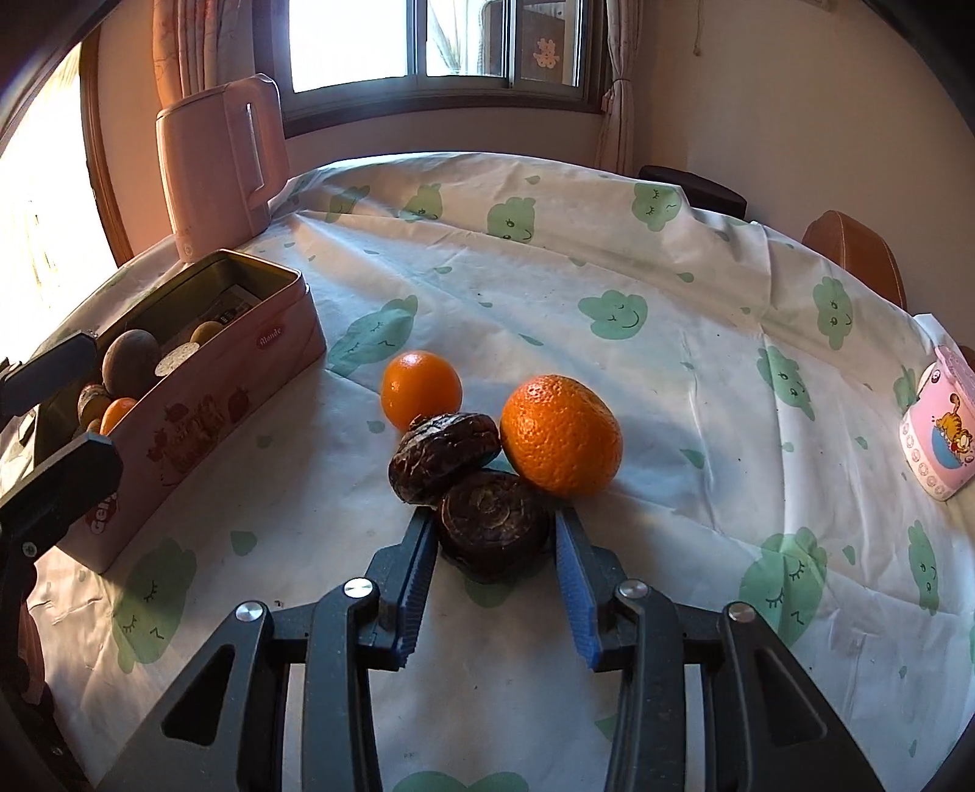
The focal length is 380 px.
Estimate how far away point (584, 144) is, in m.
1.633
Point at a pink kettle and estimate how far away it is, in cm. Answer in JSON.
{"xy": [228, 210], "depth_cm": 30.4}
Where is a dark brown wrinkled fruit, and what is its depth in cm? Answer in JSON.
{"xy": [442, 449], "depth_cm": 11.6}
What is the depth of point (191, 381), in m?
0.128
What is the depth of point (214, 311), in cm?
22.8
